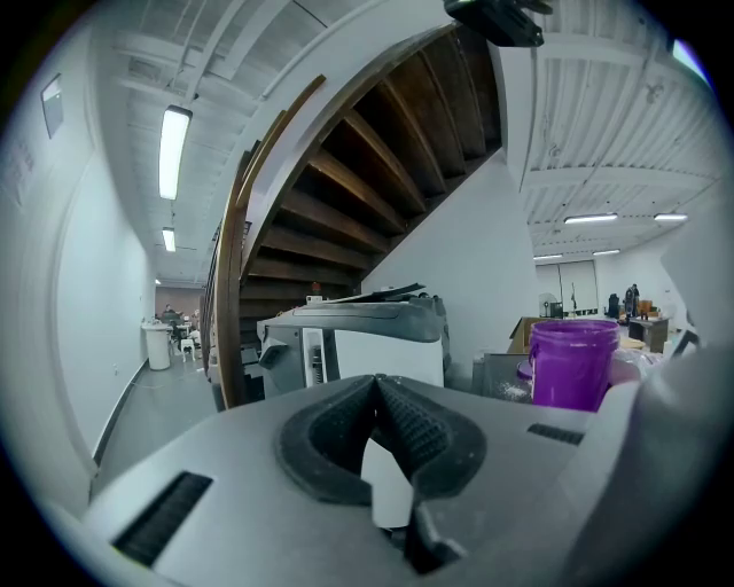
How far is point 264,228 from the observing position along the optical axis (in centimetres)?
86.3

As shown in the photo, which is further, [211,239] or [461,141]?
[211,239]

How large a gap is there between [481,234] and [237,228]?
1899 millimetres

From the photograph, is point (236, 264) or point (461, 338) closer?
point (236, 264)

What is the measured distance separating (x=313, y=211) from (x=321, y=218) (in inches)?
2.83

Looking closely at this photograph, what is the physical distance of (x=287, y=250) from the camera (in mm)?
1074

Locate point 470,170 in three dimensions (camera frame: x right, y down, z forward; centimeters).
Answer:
(92.6, -112.3, 128.0)

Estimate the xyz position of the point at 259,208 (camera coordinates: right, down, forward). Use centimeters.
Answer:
(-67.1, -50.5, 88.8)

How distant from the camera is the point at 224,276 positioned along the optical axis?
36.93 inches

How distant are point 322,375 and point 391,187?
1259mm

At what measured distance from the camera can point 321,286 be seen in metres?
1.747

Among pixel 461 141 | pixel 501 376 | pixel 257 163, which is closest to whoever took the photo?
pixel 501 376

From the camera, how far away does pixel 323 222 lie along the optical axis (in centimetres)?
106.2

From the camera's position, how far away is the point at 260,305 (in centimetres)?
142.0

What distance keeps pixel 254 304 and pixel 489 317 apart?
2.013m

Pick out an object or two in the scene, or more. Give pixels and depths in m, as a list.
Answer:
- wooden staircase [367,148]: 0.796 m

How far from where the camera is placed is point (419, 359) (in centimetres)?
41.0

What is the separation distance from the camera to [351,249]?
1.581 meters
